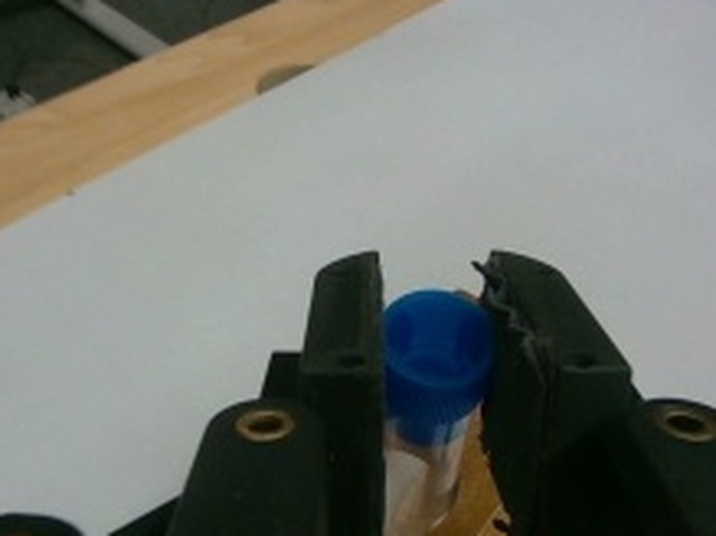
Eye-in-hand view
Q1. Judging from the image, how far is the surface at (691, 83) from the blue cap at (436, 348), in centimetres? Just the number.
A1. 36.3

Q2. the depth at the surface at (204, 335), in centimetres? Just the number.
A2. 25.0

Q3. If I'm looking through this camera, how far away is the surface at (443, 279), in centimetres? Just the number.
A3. 27.5

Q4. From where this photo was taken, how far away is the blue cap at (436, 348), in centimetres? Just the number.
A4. 9.0

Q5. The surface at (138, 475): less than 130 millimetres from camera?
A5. no

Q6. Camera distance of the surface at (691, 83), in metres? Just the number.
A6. 0.389

